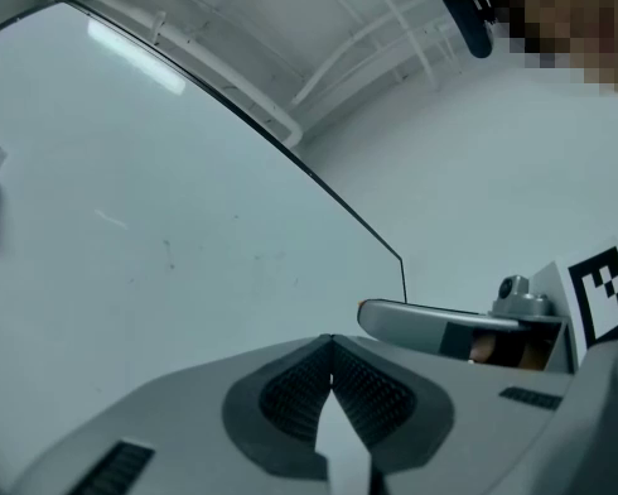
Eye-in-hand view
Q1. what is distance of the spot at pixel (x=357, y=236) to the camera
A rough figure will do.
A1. The camera is 48 cm from the spot at pixel (x=357, y=236).

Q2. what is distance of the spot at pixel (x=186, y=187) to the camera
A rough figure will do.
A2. The camera is 20 cm from the spot at pixel (x=186, y=187).

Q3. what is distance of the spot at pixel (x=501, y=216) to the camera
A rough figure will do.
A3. The camera is 52 cm from the spot at pixel (x=501, y=216).

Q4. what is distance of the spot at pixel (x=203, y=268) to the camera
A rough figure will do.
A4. The camera is 20 cm from the spot at pixel (x=203, y=268).

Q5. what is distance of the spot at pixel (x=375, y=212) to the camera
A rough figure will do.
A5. The camera is 98 cm from the spot at pixel (x=375, y=212).

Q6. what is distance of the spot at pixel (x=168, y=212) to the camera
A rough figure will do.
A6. The camera is 18 cm from the spot at pixel (x=168, y=212).

